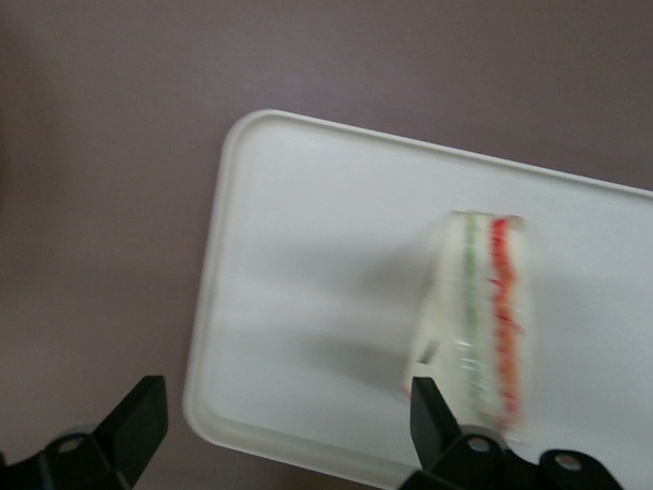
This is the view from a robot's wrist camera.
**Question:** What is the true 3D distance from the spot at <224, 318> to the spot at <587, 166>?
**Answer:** ~28.3 cm

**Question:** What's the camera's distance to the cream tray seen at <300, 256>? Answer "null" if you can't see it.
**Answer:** ~31.1 cm

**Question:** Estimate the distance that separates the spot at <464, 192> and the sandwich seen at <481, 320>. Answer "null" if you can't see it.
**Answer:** ~9.5 cm

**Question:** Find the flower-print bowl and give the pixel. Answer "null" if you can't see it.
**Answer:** null

